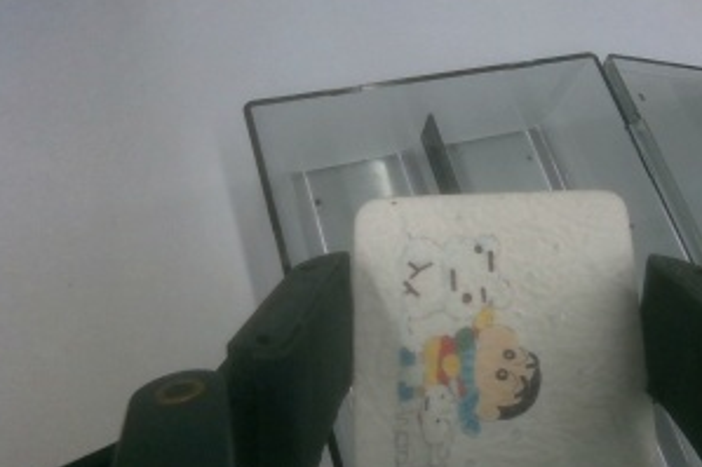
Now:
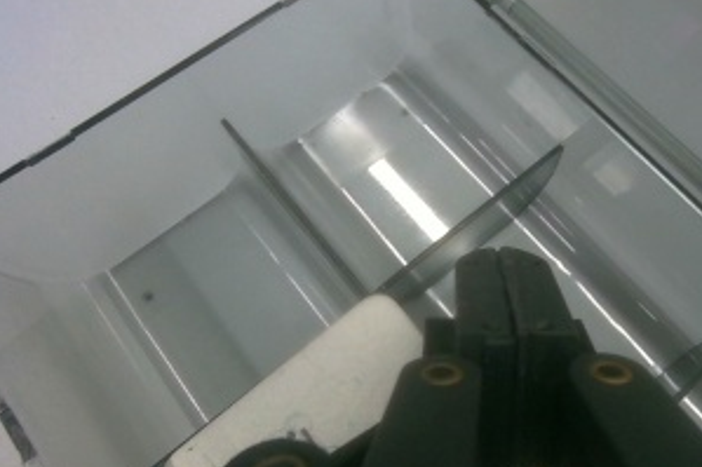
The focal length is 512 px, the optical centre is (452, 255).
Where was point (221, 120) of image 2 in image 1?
[429, 114]
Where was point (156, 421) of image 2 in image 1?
hidden
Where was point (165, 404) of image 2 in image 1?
hidden
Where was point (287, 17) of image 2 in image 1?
[506, 74]
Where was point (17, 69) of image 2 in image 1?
[280, 9]
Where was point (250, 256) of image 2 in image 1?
hidden
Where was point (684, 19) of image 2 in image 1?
out of view
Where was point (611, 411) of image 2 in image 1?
on the gripper
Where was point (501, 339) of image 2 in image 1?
on the gripper
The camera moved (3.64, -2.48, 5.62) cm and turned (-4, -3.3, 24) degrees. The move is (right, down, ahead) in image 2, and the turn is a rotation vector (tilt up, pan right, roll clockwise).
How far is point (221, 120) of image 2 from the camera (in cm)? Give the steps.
Match in image 1: (429, 114)
Lens distortion: small
Without the rotation = (429, 114) rotated by (4, 3.3, -24) degrees = (394, 92)
Shift in x = 394 - 221 = 173 px
Pixels from centre = 394 - 452 = -58 px
Depth = (focal length × move right - pixels from centre × move ahead) / shift = (512 × 3.64 - (-58) × 5.62) / 173 = (1863.68 - (-325.96)) / 173 = 2189.64 / 173 = 12.7 cm
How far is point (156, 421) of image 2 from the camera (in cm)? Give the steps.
Match in image 1: hidden, so can't triangulate
Depth by eye ≈ 12.9 cm
